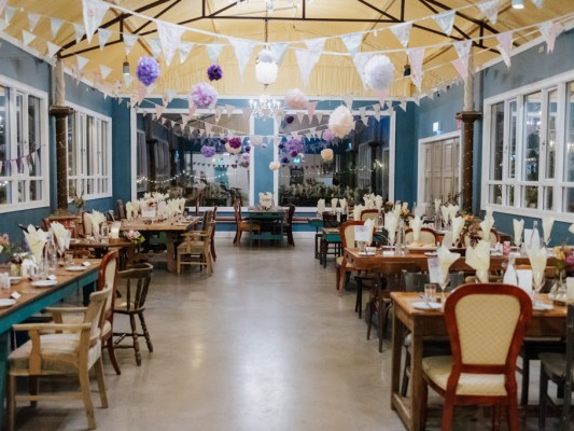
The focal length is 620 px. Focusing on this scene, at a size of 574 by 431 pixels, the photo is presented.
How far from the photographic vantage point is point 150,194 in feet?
47.3

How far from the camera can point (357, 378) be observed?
4.76 m

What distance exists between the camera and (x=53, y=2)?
27.2ft

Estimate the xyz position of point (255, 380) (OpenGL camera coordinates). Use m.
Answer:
(-0.23, -1.24, -4.66)

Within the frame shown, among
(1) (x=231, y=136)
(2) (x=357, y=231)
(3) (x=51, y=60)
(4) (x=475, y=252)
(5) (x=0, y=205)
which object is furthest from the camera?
(1) (x=231, y=136)

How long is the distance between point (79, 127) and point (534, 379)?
10104mm

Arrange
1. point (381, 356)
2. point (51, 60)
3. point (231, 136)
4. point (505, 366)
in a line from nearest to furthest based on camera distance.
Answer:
point (505, 366) → point (381, 356) → point (51, 60) → point (231, 136)

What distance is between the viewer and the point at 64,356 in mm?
3714

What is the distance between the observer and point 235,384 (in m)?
4.58

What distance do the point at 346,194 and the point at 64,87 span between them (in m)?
8.29

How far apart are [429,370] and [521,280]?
96cm

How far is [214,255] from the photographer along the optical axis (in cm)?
1118

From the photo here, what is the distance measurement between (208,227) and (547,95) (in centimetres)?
529

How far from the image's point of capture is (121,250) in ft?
29.6

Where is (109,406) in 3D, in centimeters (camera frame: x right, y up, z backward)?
(-118, -127, -413)

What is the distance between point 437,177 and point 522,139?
426 centimetres

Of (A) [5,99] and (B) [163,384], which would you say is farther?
(A) [5,99]

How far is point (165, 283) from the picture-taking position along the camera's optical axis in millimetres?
8820

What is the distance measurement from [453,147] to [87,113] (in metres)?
7.55

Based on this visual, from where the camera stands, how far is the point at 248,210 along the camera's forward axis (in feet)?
47.6

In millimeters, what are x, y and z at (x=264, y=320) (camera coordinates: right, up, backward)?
(-241, -1117, -6600)

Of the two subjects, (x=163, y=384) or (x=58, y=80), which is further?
(x=58, y=80)

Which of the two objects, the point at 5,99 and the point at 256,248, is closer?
the point at 5,99
